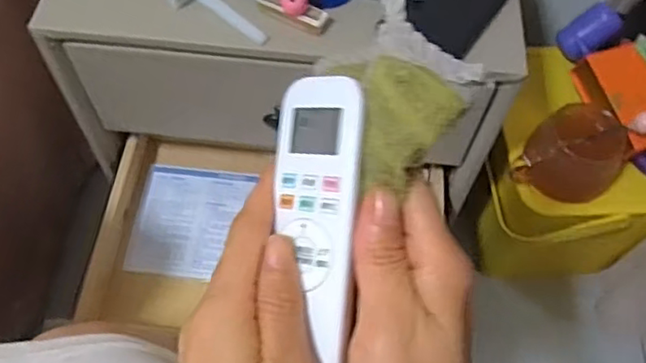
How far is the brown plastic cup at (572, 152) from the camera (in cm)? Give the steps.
Endpoints: (600, 106), (550, 198)
Physical size ≈ 11.5 cm
Apparent size = sqrt((600 - 550)^2 + (198 - 106)^2) = 105 px
Focal length ≈ 610 px
Depth = focal length * physical size / apparent size = 610 * 11.5 / 105 = 66.8 cm
